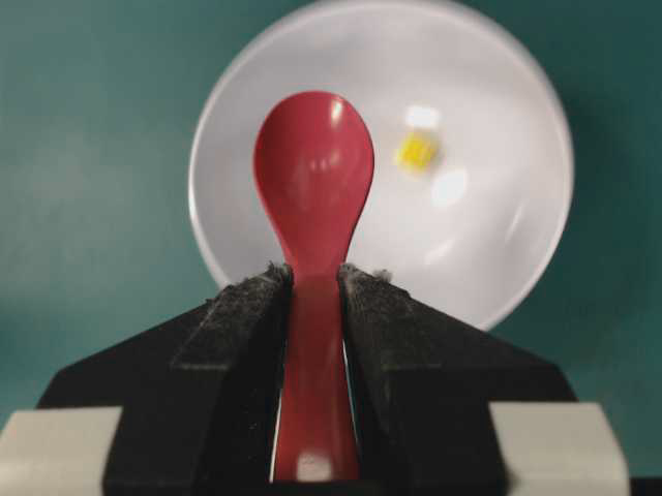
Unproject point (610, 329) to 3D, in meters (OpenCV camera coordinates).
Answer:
(0.131, 0.033, 0.310)

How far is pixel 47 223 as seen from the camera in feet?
1.194

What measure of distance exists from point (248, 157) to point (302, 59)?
0.165 ft

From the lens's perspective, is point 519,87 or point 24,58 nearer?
point 519,87

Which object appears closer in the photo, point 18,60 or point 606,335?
point 606,335

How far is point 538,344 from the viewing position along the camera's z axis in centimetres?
31.5

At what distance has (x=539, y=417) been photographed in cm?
7.8

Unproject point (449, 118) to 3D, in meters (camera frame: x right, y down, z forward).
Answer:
(0.057, -0.065, 0.313)

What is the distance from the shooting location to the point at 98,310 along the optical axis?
1.158 feet

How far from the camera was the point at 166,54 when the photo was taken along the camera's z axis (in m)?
0.364

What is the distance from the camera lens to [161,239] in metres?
0.351

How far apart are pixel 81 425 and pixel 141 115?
1.016ft

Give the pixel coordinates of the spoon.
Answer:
(312, 171)

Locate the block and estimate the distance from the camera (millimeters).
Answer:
(416,152), 319 millimeters

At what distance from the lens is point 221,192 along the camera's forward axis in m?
0.295

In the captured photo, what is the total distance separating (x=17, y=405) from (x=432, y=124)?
26.0 cm

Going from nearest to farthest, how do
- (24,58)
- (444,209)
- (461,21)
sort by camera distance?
(461,21) < (444,209) < (24,58)

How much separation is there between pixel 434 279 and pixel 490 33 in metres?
0.109

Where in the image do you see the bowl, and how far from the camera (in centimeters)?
[497, 238], 29.6 centimeters

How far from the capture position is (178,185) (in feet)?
1.157
